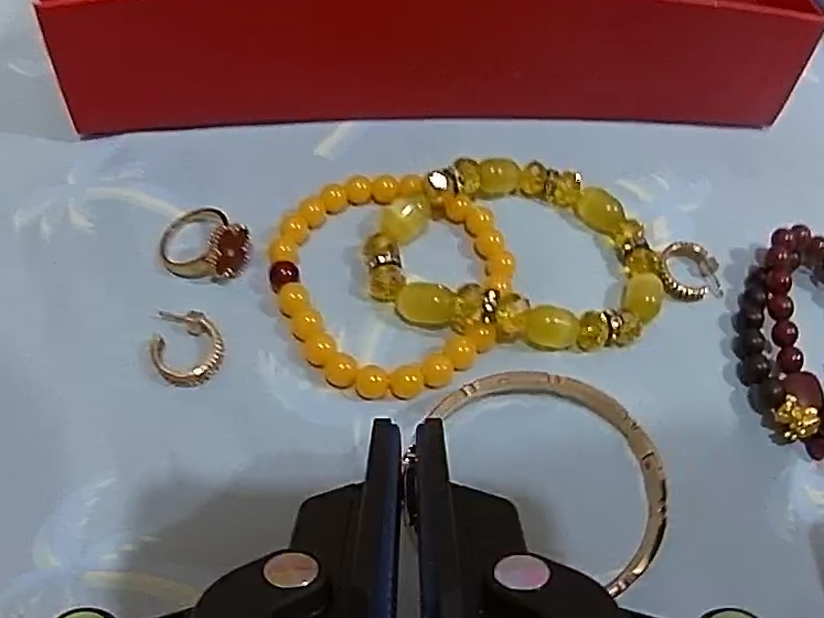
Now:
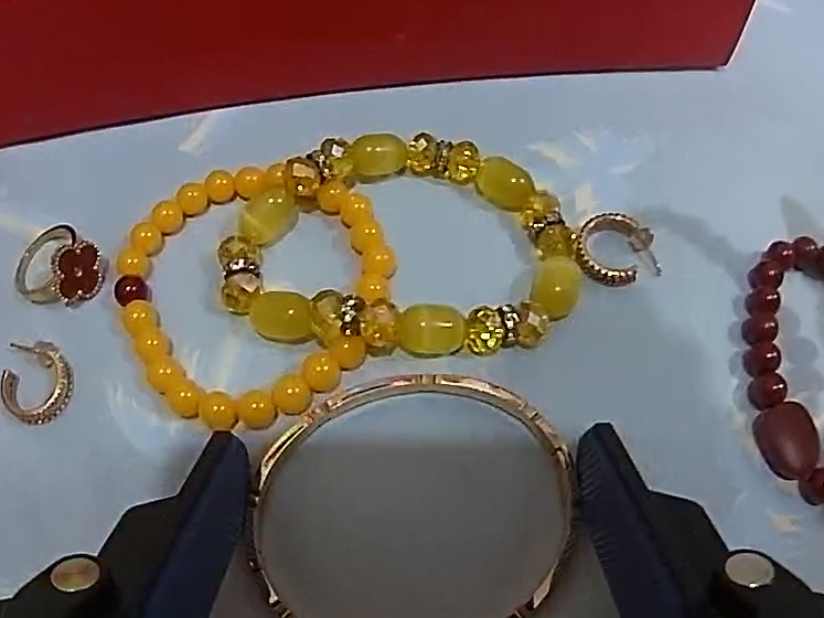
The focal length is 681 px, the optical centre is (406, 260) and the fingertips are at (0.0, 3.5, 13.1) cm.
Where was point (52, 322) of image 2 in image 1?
[199, 295]
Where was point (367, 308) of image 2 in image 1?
[505, 301]
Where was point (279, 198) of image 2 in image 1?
[419, 204]
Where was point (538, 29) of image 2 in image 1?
[628, 83]
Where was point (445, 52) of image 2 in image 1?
[549, 94]
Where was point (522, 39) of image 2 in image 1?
[613, 90]
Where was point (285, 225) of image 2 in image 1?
[420, 228]
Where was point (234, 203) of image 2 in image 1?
[369, 206]
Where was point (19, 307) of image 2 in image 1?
[163, 278]
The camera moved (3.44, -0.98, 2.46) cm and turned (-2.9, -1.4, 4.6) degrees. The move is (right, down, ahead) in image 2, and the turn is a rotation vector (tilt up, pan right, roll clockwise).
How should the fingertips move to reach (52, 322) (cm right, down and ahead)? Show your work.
In image 1: (199, 295)
Lens distortion: too large to triangulate
Estimated depth ≈ 14.2 cm
Right of the camera ≈ -8.2 cm
Down from the camera ≈ 1.4 cm
From the fingertips = (right, down, depth) - fingertips = (-8.2, 1.4, 14.2) - (0.0, 3.5, 13.1) = (-8.2, -2.1, 1.1) cm
Between the fingers? no
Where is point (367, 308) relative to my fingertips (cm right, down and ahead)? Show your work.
In image 1: (505, 301)
Lens distortion: small
Corrected for the turn = (505, 301) rotated by (2.9, 1.4, -4.6) degrees = (523, 258)
Shift in x = 523 - 367 = 156 px
Pixels from centre = 523 - 406 = 117 px
Depth = (focal length * move right - pixels from centre * move ahead) / shift = (681 * 3.44 - 117 * 2.46) / 156 = (2342.64 - 287.82) / 156 = 2054.82 / 156 = 13.2 cm
Right of the camera = (x - centre x) * depth / focal length = (367 - 406) * 13.2 / 681 = -0.8 cm
Down from the camera = (y - centre y) * depth / focal length = (308 - 260) * 13.2 / 681 = 0.9 cm
From the fingertips = (right, down, depth) - fingertips = (-0.8, 0.9, 13.2) - (0.0, 3.5, 13.1) = (-0.8, -2.6, 0.1) cm
Between the fingers? no
